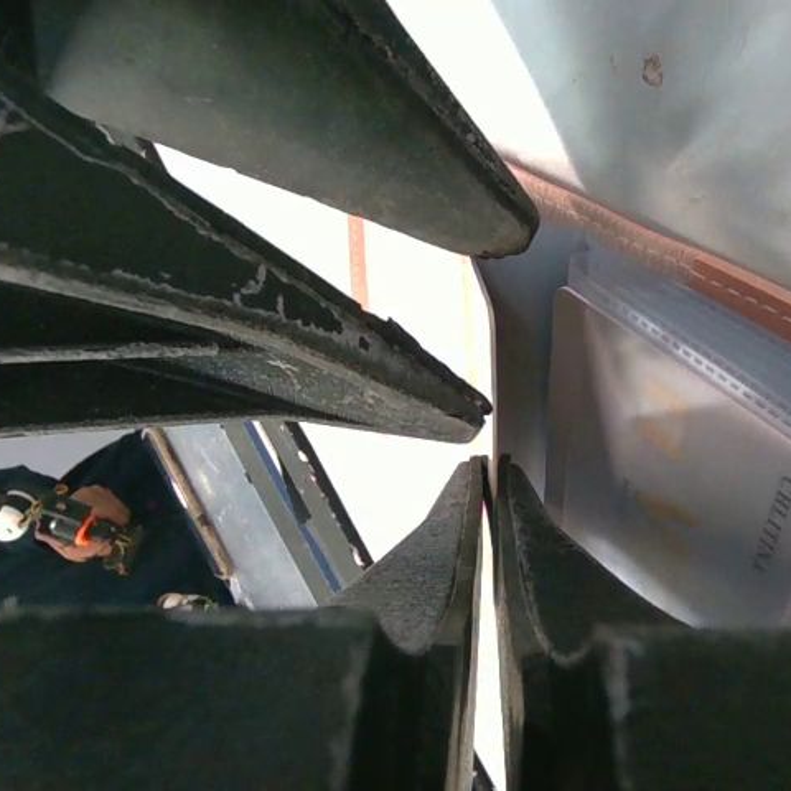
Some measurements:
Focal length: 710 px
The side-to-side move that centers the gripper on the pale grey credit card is 3.4 centimeters right.
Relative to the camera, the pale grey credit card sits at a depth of 10.2 centimeters.
